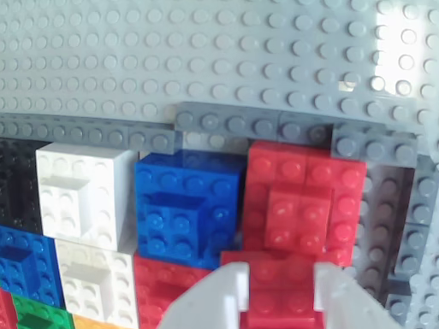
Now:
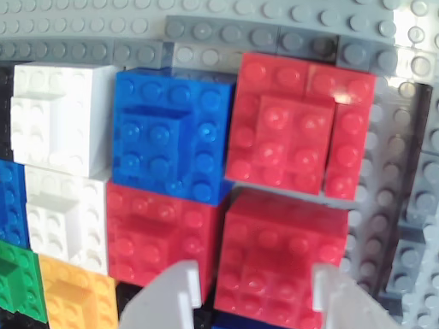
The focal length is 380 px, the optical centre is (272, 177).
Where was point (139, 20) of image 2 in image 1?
[148, 105]
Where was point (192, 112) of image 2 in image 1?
[207, 198]
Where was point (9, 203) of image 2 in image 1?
[42, 270]
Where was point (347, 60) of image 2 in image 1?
[340, 152]
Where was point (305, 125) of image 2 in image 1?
[308, 216]
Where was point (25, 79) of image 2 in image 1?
[48, 164]
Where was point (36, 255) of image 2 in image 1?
[70, 314]
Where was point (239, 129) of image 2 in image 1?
[250, 213]
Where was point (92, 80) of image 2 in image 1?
[114, 169]
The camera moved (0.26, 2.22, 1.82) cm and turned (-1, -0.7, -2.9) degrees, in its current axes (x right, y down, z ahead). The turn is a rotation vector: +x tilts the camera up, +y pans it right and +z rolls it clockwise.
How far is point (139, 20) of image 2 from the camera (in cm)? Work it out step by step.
Match in image 1: (148, 105)
Lens distortion: too large to triangulate
Estimated depth ≈ 11.7 cm
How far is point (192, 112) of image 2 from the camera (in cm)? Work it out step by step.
Match in image 1: (207, 198)
Lens distortion: small
Without the rotation = (207, 198) rotated by (1, 0.7, 2.9) degrees = (211, 188)
Shift in y = 188 - 112 = 76 px
Pixels from centre = 188 - 177 = 11 px
Depth = (focal length × move down - pixels from centre × move ahead) / shift = (380 × 2.22 - 11 × 1.82) / 76 = (843.6 - 20.02) / 76 = 823.58 / 76 = 10.8 cm
